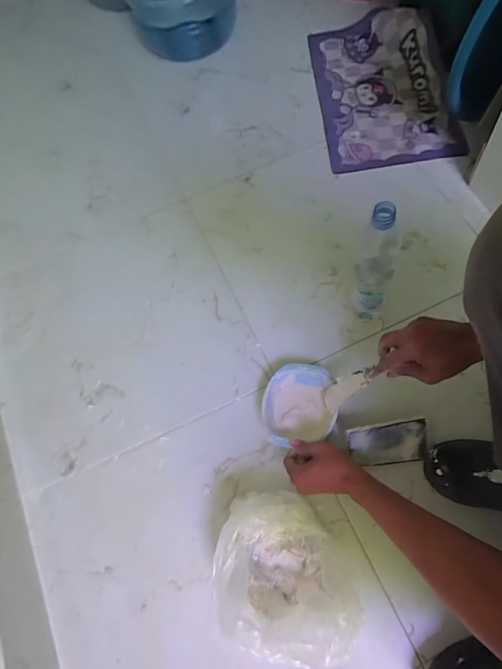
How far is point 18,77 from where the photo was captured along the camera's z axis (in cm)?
119.2

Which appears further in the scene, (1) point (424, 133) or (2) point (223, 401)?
(1) point (424, 133)

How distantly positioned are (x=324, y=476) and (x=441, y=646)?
30.6 cm

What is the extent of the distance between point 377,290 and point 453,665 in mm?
552

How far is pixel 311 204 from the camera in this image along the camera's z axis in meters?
0.860

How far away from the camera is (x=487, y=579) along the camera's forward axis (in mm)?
284

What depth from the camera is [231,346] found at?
720 mm

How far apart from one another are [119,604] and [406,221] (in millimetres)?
863

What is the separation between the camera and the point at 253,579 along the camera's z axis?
49.7cm

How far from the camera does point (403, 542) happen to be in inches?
14.07

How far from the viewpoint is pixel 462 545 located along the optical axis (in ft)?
1.064

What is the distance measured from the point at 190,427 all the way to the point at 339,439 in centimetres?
26.8

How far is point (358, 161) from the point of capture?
877mm

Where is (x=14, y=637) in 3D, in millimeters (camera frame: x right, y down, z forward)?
(-328, 424, 486)

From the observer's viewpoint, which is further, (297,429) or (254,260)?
(254,260)

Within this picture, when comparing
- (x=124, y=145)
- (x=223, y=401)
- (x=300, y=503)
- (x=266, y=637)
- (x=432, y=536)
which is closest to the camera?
(x=432, y=536)

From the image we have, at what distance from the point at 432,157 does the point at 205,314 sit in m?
0.608

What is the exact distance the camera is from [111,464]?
650 mm

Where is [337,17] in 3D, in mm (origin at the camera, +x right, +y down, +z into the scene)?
(248, -816, 1131)

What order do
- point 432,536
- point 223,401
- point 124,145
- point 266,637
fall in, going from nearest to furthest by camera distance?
point 432,536 → point 266,637 → point 223,401 → point 124,145

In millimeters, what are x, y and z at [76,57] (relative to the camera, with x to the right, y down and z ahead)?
(-433, -692, 1191)

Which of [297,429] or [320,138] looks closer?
[297,429]

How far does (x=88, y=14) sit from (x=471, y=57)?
1101 mm
